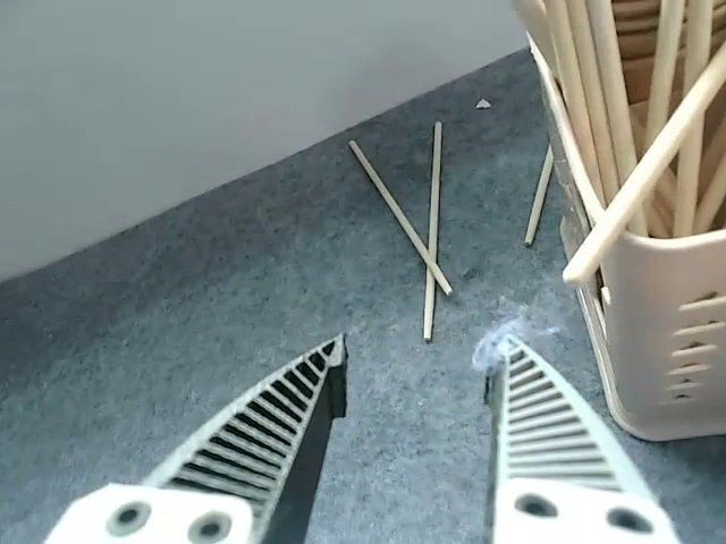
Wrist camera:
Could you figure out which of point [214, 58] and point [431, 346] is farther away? Point [214, 58]
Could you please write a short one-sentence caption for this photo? A robot gripper reaches over a grey surface with thin sticks scattered beside a pale container full of more sticks.
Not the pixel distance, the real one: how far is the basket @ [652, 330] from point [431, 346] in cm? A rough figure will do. 15 centimeters
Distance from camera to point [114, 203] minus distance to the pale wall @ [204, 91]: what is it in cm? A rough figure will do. 7 centimeters
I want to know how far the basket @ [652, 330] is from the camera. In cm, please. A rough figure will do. 16 centimeters
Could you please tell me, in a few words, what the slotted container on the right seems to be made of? Pale, light-coloured plastic
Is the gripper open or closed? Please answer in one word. Open
